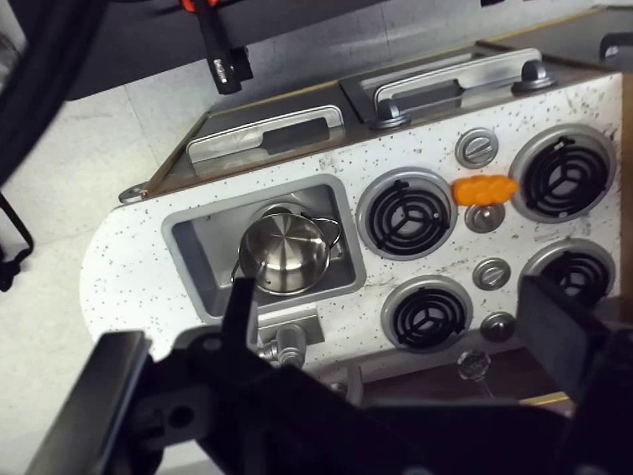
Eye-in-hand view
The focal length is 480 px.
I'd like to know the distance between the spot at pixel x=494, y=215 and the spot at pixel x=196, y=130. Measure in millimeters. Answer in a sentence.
The spot at pixel x=196, y=130 lies at a distance from the spot at pixel x=494, y=215 of about 625 millimeters.
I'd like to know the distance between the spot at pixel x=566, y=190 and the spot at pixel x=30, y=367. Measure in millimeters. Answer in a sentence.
The spot at pixel x=30, y=367 lies at a distance from the spot at pixel x=566, y=190 of about 1544 millimeters.
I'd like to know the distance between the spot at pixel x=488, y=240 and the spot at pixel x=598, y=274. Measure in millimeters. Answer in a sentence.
The spot at pixel x=598, y=274 lies at a distance from the spot at pixel x=488, y=240 of about 178 millimeters.
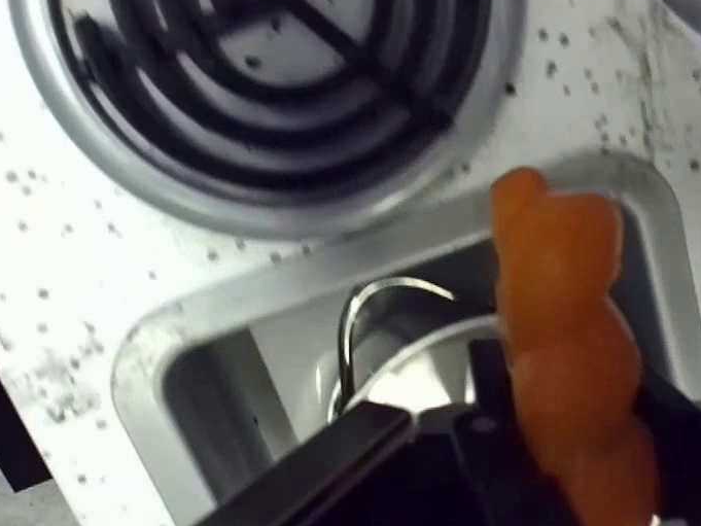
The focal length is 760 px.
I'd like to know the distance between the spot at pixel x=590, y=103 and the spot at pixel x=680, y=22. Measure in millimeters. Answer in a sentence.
The spot at pixel x=680, y=22 lies at a distance from the spot at pixel x=590, y=103 of about 39 millimeters.
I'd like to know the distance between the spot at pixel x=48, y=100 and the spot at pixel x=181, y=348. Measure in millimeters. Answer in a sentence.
The spot at pixel x=181, y=348 lies at a distance from the spot at pixel x=48, y=100 of about 78 millimeters.
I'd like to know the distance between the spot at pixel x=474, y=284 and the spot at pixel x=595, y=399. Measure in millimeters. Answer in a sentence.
The spot at pixel x=595, y=399 lies at a distance from the spot at pixel x=474, y=284 of about 136 millimeters.
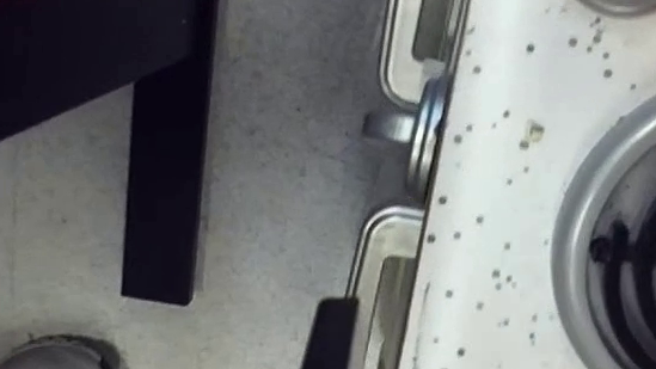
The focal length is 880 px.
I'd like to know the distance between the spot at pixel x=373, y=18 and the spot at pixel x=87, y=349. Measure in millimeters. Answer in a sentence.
The spot at pixel x=87, y=349 lies at a distance from the spot at pixel x=373, y=18 of about 474 millimeters.
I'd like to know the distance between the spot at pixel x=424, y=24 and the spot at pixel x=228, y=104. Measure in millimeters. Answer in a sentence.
The spot at pixel x=228, y=104 lies at a distance from the spot at pixel x=424, y=24 of about 529 millimeters.
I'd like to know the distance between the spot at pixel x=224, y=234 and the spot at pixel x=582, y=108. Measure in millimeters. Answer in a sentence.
The spot at pixel x=582, y=108 lies at a distance from the spot at pixel x=224, y=234 of about 712 millimeters.
